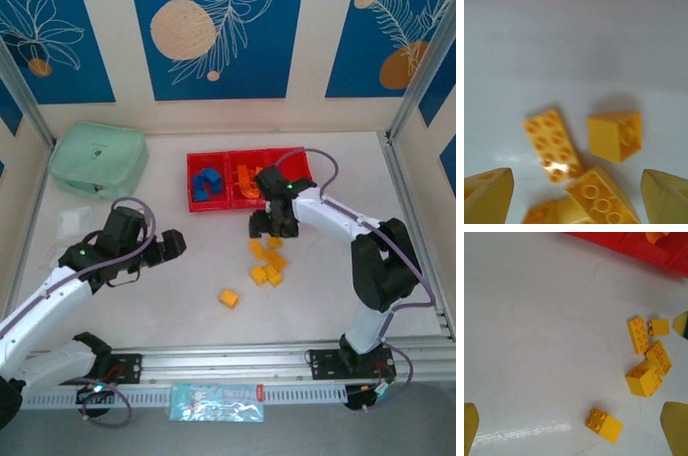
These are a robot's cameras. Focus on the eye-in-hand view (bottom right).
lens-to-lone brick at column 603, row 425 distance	25.7 cm.
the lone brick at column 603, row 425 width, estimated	3.0 cm.
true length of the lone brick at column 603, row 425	4.9 cm.
